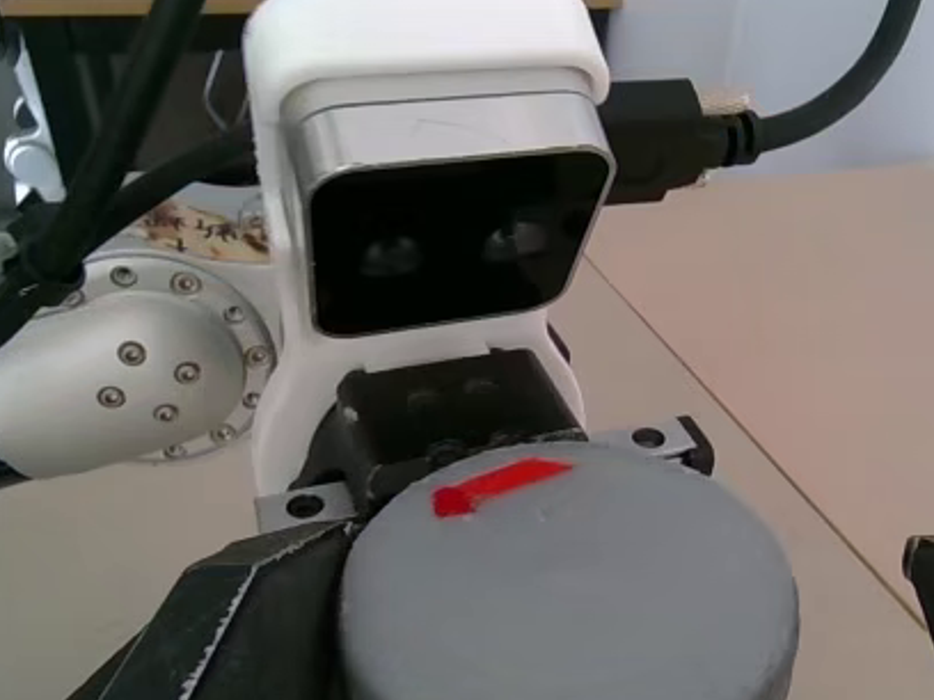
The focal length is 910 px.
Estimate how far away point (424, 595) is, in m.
0.09
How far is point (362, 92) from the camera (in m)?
0.11
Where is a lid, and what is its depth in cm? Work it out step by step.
Location: (566, 616)
Opposite edges: (342, 632), (797, 632)
Size in pixels = 797 − 342 = 455 px
Actual size ≈ 4.5 cm
Distance = focal length × actual size / size in pixels = 910 × 4.5 / 455 = 9.0 cm
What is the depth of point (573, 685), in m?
0.08
